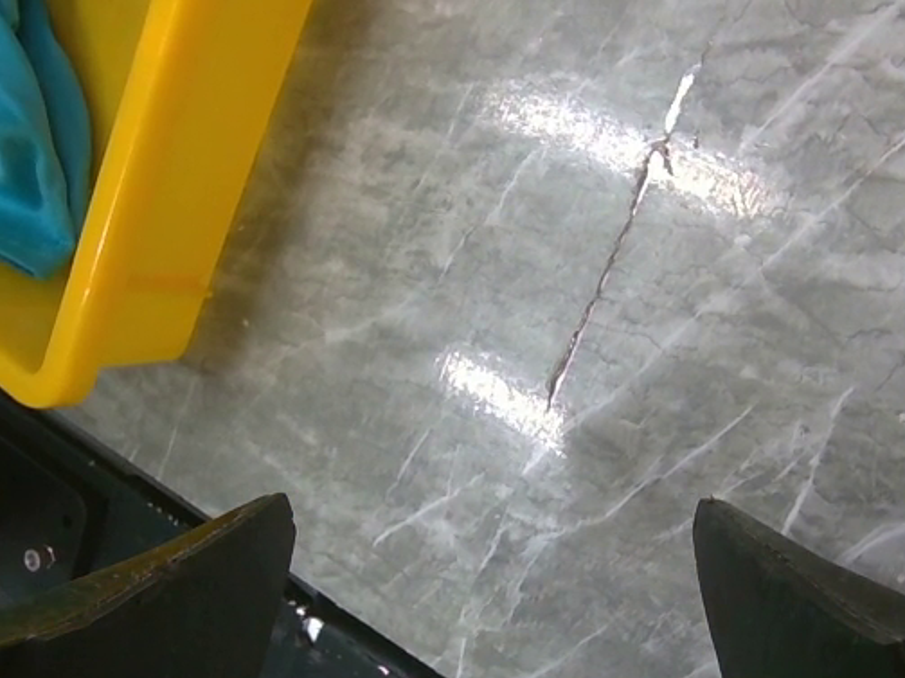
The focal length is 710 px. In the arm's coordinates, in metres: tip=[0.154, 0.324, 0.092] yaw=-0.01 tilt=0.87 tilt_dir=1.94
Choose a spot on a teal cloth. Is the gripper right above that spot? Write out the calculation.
Teal cloth: pixel (6, 115)
Going straight down, the gripper lands at: (603, 466)
Gap right in the picture ~ -0.224 m
Gap up in the picture ~ 0.127 m
Picture right, in the arm's axes = (cos(yaw), sin(yaw)) = (cos(-0.01), sin(-0.01)) = (1.000, -0.010)
Picture up, in the arm's axes = (-sin(yaw), cos(yaw)) = (0.010, 1.000)
Move = gap right * picture right + gap up * picture up = -0.224 * (1.000, -0.010) + 0.127 * (0.010, 1.000) = (-0.223, 0.129) m
Target = tip + move = (0.154, 0.324) + (-0.223, 0.129) = (-0.069, 0.453) m
Distance to move = sqrt((-0.223)**2 + 0.129**2) = 0.258 m
Lined up (within 0.02 m)? 0.258 >= 0.02, so no
